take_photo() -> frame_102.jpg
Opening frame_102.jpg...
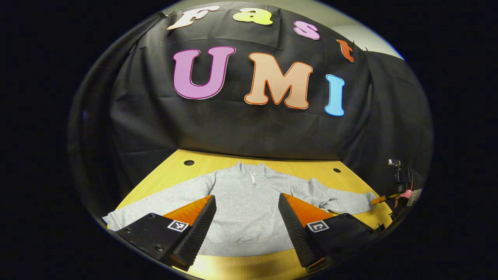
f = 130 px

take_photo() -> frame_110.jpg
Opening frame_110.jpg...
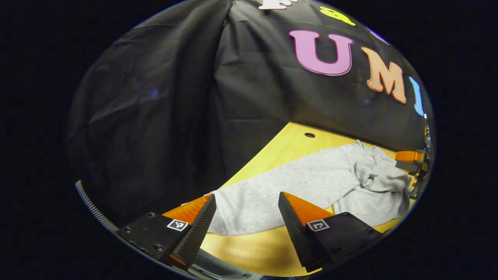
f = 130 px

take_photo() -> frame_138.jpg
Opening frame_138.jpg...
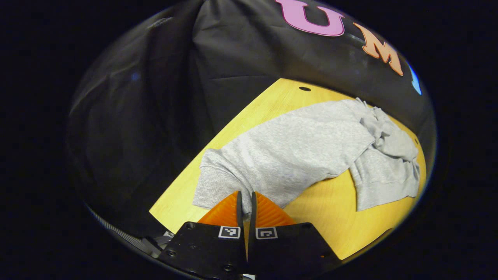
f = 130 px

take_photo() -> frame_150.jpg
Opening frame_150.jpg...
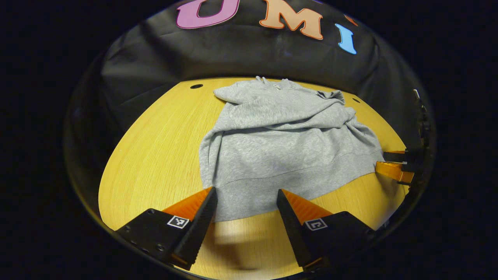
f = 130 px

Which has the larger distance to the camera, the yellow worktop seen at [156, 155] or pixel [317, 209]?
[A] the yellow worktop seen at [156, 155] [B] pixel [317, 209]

A

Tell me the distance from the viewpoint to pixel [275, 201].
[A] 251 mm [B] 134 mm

B

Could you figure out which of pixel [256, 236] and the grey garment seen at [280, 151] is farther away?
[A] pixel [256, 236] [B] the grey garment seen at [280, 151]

B

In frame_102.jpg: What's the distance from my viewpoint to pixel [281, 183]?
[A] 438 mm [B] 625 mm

A

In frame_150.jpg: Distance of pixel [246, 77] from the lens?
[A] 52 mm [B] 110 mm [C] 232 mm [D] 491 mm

D

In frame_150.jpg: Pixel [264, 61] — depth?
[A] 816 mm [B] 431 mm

B

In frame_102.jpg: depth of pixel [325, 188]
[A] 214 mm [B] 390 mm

B

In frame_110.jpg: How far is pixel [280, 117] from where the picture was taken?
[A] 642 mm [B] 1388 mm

A

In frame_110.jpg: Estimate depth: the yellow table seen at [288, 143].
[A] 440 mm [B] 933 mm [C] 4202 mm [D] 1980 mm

A

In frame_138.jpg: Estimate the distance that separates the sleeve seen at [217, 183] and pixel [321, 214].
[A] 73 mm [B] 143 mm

B

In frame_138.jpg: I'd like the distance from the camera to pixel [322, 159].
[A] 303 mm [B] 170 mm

B

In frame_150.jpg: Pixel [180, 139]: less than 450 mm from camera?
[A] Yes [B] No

A

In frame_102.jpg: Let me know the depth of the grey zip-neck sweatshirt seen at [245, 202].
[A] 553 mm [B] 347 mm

B

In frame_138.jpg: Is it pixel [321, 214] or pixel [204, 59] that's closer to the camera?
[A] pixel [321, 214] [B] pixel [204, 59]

A

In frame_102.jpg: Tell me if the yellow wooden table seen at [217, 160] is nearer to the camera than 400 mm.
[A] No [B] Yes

A

